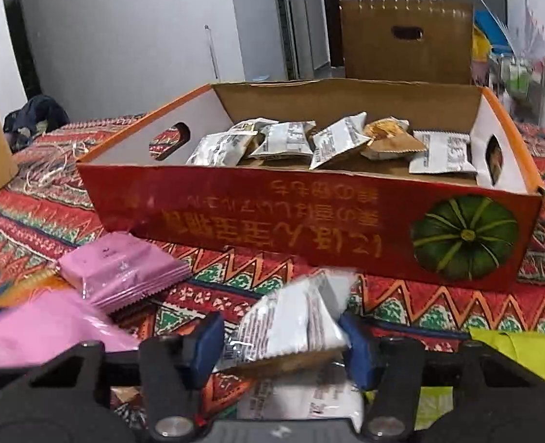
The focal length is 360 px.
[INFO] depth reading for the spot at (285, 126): 0.4 m.
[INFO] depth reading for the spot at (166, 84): 2.9 m.
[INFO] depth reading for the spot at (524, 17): 1.5 m.
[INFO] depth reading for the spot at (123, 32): 2.7 m.
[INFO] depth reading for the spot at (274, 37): 3.0 m.
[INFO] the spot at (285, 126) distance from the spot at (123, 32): 3.2 m.
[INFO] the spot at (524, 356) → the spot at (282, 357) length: 0.1 m.
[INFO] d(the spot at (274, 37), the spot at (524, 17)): 2.2 m.
